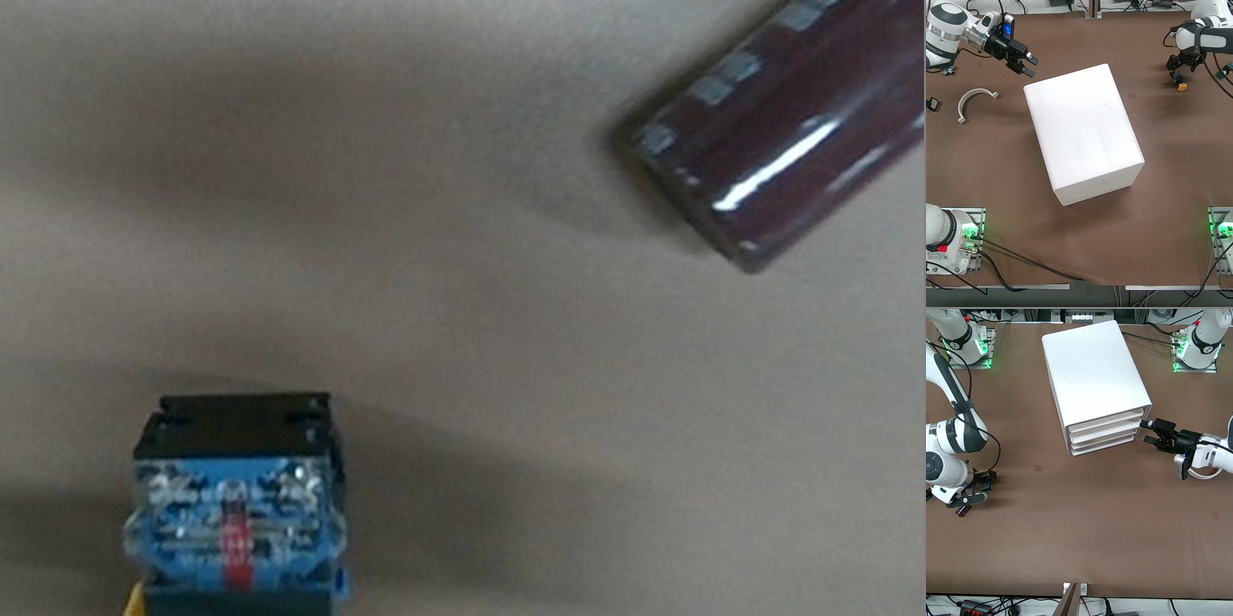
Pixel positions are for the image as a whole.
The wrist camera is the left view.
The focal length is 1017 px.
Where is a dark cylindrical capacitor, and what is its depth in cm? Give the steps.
Pixel: (831, 95)
Opposite edges: (772, 12), (892, 164)
Span in pixels = √((892 − 772)² + (164 − 12)²) = 194 px
Physical span ≈ 2.9 cm
Distance from the camera = focal length × physical span ÷ span in pixels = 1017 × 2.9 ÷ 194 = 15.2 cm
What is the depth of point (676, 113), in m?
0.158
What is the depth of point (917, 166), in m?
0.175
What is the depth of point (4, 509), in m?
0.197
